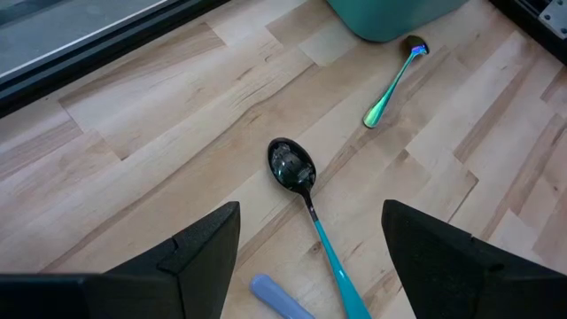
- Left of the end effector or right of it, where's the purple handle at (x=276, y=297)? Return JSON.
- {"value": "left"}
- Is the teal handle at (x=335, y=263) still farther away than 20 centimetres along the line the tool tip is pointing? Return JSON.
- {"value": false}
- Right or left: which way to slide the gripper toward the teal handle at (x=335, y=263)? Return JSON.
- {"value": "right"}
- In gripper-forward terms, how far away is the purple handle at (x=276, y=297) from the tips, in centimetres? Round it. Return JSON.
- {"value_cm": 9}
